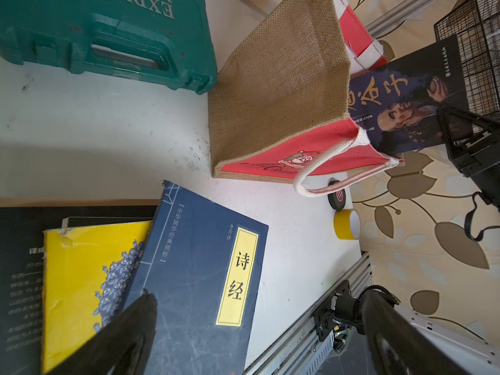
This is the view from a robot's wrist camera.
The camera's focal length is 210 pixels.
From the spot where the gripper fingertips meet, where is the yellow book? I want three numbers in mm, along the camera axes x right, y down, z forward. (-122, -4, 55)
